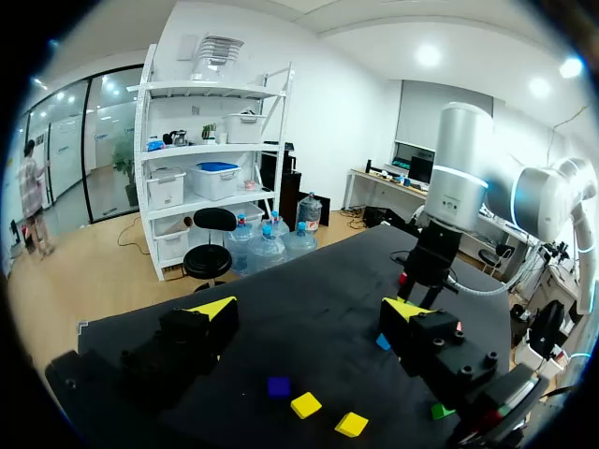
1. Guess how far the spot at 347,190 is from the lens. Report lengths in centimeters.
~287.2 centimeters
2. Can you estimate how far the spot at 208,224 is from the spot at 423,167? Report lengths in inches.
~108.2 inches
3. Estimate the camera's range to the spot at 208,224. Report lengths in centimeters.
~111.6 centimeters
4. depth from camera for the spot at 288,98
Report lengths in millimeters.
~1300 millimeters
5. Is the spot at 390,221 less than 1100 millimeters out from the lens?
Nope
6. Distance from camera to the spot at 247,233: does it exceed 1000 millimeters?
Yep
